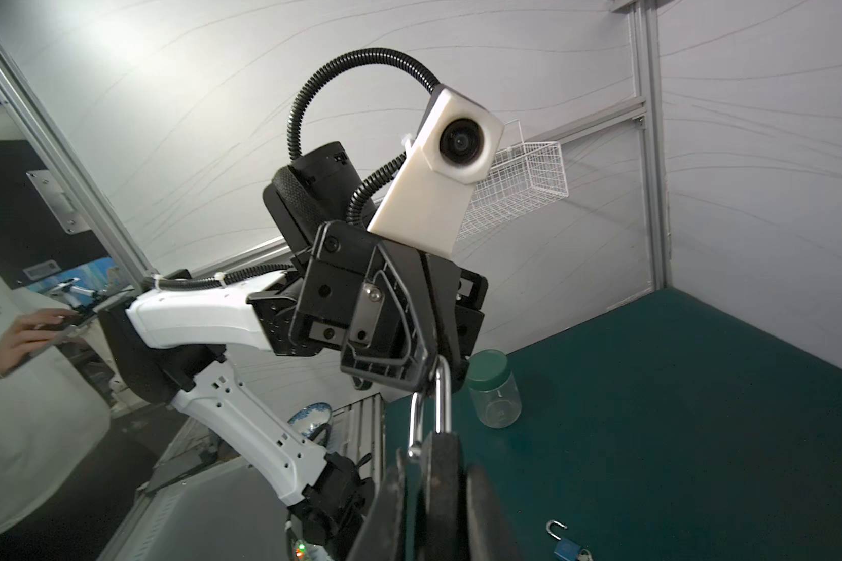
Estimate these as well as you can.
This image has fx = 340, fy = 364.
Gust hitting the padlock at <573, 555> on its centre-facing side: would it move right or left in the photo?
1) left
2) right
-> 2) right
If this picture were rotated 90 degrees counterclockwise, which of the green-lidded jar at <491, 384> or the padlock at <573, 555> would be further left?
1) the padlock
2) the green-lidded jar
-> 2) the green-lidded jar
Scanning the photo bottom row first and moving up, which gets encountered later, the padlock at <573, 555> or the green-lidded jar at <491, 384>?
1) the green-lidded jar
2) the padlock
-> 1) the green-lidded jar
